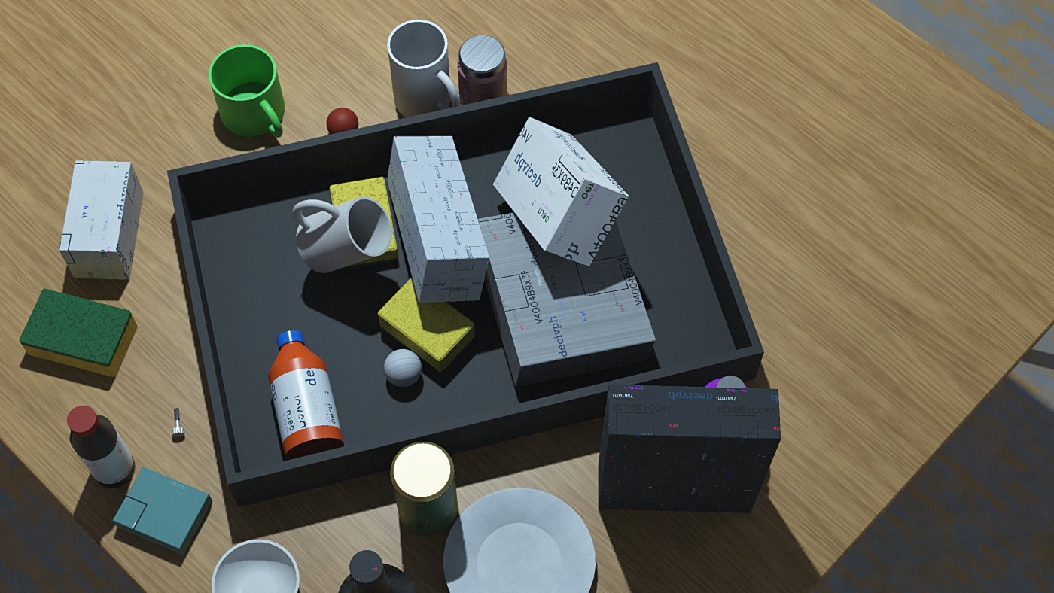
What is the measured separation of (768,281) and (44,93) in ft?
3.046

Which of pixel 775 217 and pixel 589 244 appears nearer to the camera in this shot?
pixel 589 244

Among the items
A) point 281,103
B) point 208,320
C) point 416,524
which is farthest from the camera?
point 281,103

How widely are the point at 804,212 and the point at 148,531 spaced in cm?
85.0

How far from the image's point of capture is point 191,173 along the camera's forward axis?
6.043 feet

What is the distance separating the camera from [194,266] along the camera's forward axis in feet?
5.858

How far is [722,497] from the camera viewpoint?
66.67 inches

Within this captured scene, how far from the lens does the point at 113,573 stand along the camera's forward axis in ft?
8.461

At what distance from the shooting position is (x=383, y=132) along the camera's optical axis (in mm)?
1872

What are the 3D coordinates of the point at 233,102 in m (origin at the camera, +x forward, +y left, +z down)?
(1.885, 0.351, -0.232)

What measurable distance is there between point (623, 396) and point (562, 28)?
649 millimetres

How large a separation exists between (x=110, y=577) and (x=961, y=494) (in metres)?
1.419

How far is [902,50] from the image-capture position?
2.014 m

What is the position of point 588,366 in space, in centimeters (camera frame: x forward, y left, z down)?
(178.4, -6.9, 8.0)

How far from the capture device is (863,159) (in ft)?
6.369

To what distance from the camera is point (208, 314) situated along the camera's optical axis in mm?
1816

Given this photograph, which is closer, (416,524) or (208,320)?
(416,524)
